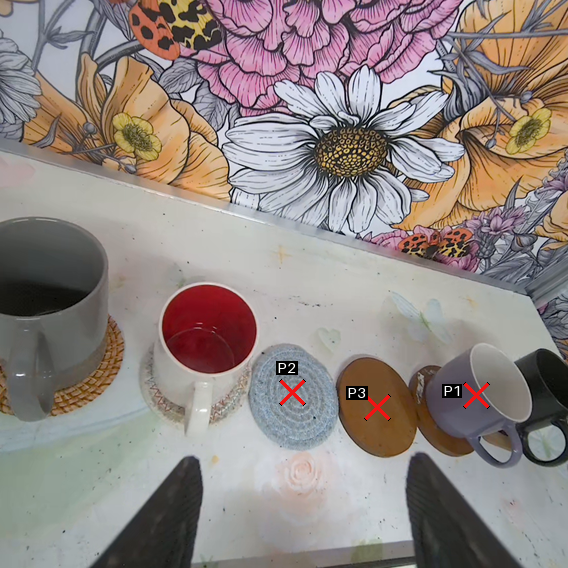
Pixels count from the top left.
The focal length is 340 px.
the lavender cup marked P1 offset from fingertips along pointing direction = 0.217 meters
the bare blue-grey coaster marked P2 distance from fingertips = 0.291 meters
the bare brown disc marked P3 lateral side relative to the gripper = right
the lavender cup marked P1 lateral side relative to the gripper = right
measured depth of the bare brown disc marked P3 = 0.406 meters
